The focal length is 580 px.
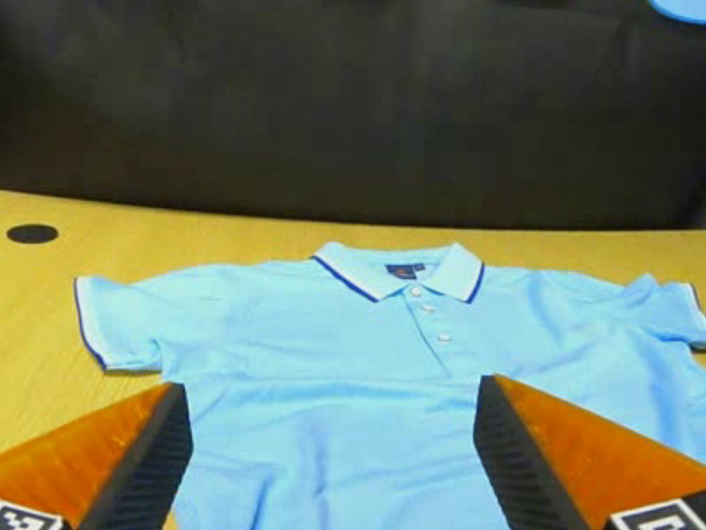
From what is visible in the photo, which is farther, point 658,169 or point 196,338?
point 658,169

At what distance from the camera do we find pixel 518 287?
507mm

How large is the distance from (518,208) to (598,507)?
623 millimetres

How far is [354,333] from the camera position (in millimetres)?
411

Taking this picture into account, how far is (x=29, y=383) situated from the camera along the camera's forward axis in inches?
11.48

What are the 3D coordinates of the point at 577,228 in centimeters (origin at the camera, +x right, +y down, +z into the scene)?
(29.5, -4.5, 71.0)

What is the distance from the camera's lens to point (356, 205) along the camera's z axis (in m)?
0.653

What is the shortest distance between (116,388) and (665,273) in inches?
20.41

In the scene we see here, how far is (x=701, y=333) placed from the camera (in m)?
0.392

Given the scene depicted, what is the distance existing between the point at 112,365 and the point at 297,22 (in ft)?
1.418

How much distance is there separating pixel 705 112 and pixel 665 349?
1.565ft

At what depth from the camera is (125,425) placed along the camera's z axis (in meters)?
0.127

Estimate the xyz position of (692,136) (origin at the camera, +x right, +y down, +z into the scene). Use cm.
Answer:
(47.1, -17.7, 66.6)

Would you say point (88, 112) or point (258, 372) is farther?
point (88, 112)

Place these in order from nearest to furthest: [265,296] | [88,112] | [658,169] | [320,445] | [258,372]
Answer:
[320,445]
[258,372]
[265,296]
[88,112]
[658,169]

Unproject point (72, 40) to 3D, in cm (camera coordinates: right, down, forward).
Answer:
(-30.9, -26.3, 51.6)

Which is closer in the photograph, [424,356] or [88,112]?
[424,356]

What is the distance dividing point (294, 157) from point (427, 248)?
0.186 m

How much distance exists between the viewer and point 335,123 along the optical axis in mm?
602

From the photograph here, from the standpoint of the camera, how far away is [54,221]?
53.7cm

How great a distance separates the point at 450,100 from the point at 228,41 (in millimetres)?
257

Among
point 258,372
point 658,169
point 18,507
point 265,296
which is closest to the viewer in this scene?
point 18,507

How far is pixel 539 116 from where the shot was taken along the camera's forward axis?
0.626 metres
